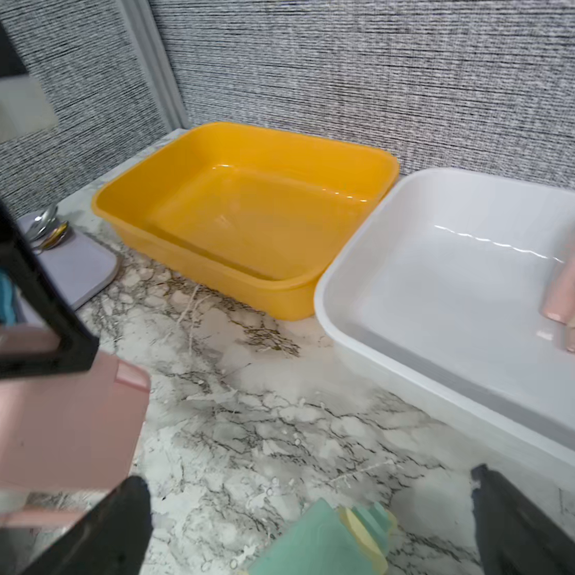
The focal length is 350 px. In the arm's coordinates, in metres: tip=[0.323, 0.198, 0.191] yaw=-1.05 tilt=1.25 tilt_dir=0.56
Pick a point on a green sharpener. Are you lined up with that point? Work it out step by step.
Green sharpener: pixel (315, 574)
Spot straight below the gripper: (339, 572)
Gap right in the image ≈ -0.011 m
Gap up in the image ≈ -0.002 m
Image right, in the arm's axes = (cos(yaw), sin(yaw)) = (cos(-1.05), sin(-1.05)) = (0.498, -0.867)
Image up, in the arm's axes = (-sin(yaw), cos(yaw)) = (0.867, 0.498)
Move = gap right × image right + gap up × image up = -0.011 × (0.498, -0.867) + (-0.002) × (0.867, 0.498) = (-0.007, 0.009) m
New position = tip + move = (0.323, 0.198) + (-0.007, 0.009) = (0.316, 0.207) m
Length of the move = √((-0.007)² + 0.009²) = 0.011 m
Lined up (within 0.02 m)? 0.011 < 0.02, so yes
